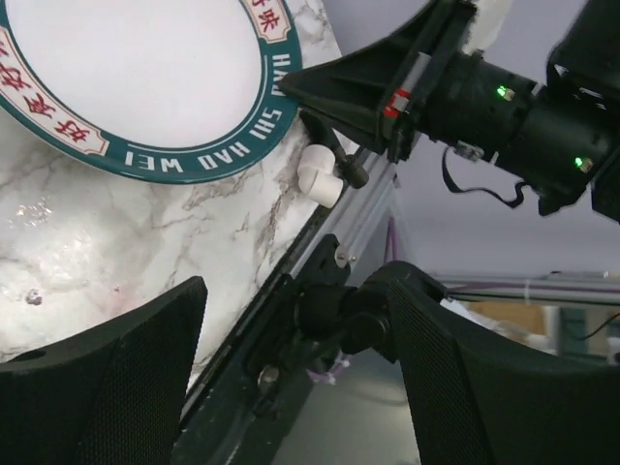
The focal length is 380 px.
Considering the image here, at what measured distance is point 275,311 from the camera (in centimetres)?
39.2

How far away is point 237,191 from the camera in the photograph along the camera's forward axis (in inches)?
14.04

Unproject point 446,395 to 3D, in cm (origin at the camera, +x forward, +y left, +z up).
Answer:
(8.6, -3.0, -3.6)

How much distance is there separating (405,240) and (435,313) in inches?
22.96

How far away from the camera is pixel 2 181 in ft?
0.696

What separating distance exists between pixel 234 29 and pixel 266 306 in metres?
0.247

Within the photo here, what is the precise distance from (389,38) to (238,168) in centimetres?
13.5

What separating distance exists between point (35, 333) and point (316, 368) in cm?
29.8

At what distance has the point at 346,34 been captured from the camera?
1.652 feet

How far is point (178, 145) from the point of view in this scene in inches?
9.12

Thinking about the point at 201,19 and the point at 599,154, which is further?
the point at 201,19

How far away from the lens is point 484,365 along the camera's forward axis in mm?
67

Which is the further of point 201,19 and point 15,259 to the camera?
point 201,19

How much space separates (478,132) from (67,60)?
23.7 cm

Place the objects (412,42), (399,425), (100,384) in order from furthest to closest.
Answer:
(399,425) → (412,42) → (100,384)

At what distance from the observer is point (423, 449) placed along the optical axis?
4.08 inches

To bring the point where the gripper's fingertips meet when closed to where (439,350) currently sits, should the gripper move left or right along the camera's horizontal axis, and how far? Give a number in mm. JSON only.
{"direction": "right", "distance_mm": 37}

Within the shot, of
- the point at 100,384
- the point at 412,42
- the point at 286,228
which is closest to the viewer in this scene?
the point at 100,384

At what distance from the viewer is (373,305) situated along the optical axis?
13.21 inches

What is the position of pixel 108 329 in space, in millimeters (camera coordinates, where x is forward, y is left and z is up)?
(93, 51, -23)

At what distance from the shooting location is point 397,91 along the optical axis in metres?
0.229

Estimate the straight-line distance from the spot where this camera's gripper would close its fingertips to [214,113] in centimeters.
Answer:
15.9

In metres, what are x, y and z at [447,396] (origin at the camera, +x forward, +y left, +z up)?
(0.085, -0.030, -0.036)

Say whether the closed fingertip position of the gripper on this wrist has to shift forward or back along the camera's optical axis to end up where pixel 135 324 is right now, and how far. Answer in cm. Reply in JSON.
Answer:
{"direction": "back", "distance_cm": 5.3}

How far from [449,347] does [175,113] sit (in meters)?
0.223

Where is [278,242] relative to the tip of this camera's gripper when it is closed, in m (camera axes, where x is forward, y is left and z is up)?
(0.254, 0.030, 0.013)

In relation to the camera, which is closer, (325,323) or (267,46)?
(267,46)
